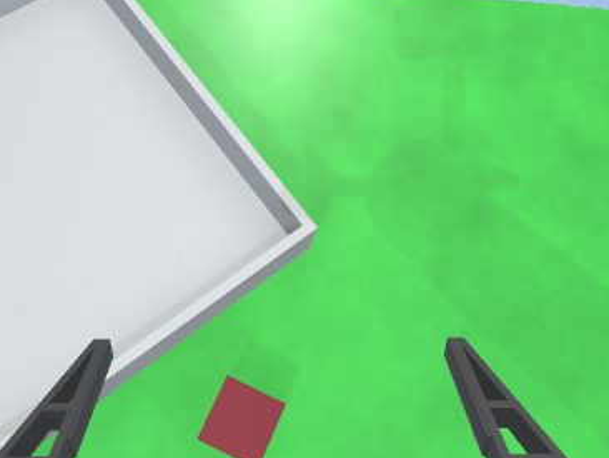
the tray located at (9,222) L/R of the fingertips ... Left
depth of the block ... 30.2 cm
EE vertical move in image to aim at the block ... Down
the block horizontal offset from tool tip ... 2.1 cm to the left
depth at the tray ... 36.9 cm
